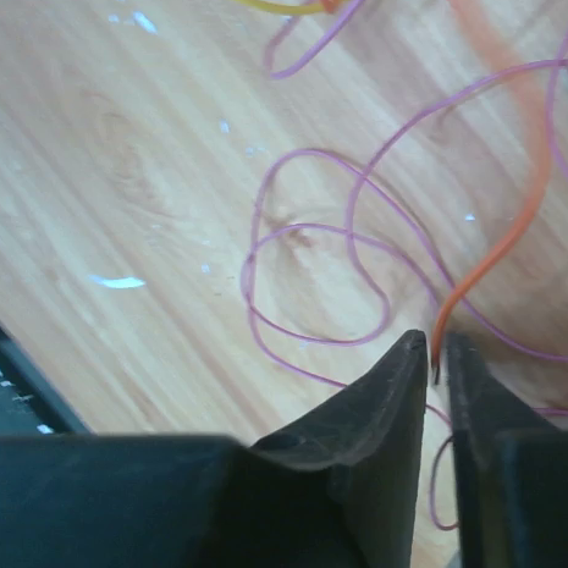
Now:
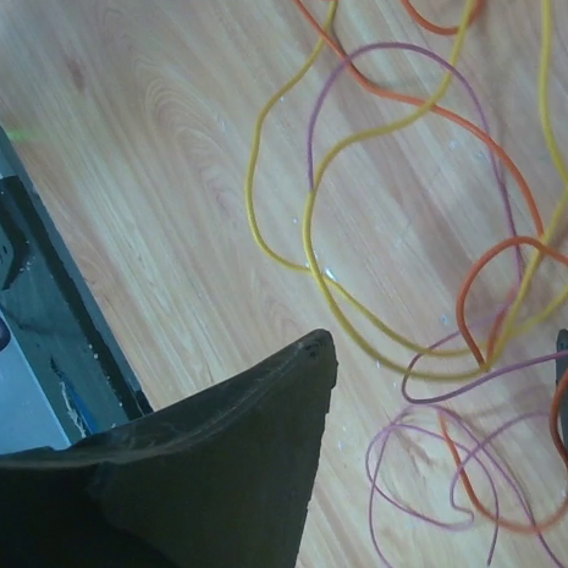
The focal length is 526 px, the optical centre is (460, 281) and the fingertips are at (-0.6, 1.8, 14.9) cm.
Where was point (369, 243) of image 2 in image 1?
out of view
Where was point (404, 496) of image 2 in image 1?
[288, 311]
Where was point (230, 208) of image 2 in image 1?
out of view
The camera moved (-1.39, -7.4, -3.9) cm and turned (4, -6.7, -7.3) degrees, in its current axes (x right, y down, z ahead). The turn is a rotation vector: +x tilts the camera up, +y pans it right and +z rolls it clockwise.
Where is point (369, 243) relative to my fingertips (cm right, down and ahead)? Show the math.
Match in image 1: out of view, so can't triangulate
Depth ≈ 18.9 cm
Right of the camera = (x - centre x) · depth / focal length = (369 - 460) · 18.9 / 526 = -3.3 cm
Down from the camera = (y - centre y) · depth / focal length = (243 - 281) · 18.9 / 526 = -1.4 cm
Offset = (right, down, depth) - fingertips = (-3.3, -1.4, 18.9) - (-0.6, 1.8, 14.9) = (-2.7, -3.2, 4.0) cm
Between the fingers? no
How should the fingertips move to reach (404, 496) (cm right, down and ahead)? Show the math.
Match in image 1: (288, 311)
Lens distortion: small
With the camera's turn undone = (288, 311) rotated by (-4, 6.7, 7.3) degrees = (348, 329)
Shift in y = 329 - 496 = -167 px
Pixels from centre = 329 - 281 = 48 px
Depth = (focal length · move down - pixels from centre · move ahead) / shift = (526 · (-7.4) - 48 · (-3.9)) / (-167) = (-3892.4 - (-187.2)) / (-167) = -3705.2 / (-167) = 22.2 cm
Right of the camera = (x - centre x) · depth / focal length = (404 - 460) · 22.2 / 526 = -2.4 cm
Down from the camera = (y - centre y) · depth / focal length = (496 - 281) · 22.2 / 526 = 9.1 cm
Offset = (right, down, depth) - fingertips = (-2.4, 9.1, 22.2) - (-0.6, 1.8, 14.9) = (-1.8, 7.3, 7.3) cm
Between the fingers? no
